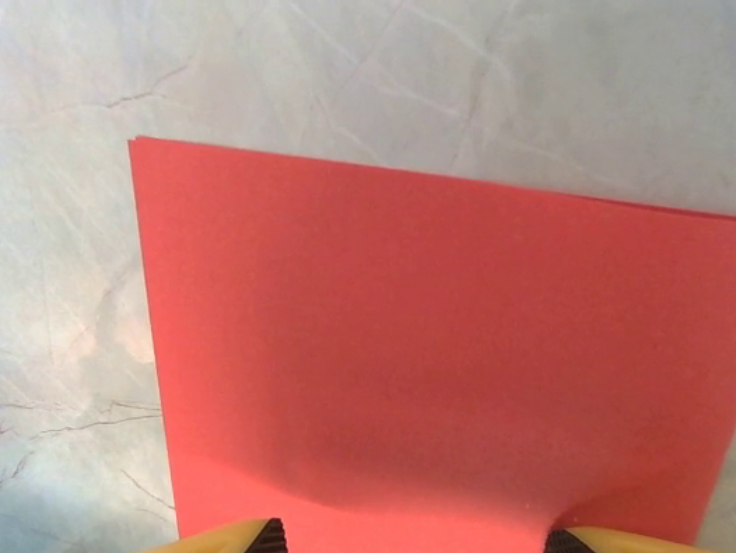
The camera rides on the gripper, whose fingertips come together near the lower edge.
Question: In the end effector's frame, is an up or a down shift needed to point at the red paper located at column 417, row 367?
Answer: To aim directly at the red paper located at column 417, row 367, the end effector must shift, in its own frame, up.

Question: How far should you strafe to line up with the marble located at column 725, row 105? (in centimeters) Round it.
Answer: I'd say 3 cm right.

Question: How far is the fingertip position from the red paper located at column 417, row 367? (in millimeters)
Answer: About 32 mm from the red paper located at column 417, row 367.

